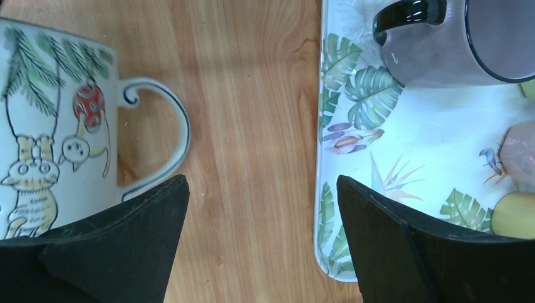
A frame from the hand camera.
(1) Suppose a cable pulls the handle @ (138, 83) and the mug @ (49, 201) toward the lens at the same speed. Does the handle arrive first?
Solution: no
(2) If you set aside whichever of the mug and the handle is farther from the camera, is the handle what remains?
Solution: no
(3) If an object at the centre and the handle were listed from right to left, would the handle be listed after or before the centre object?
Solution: after
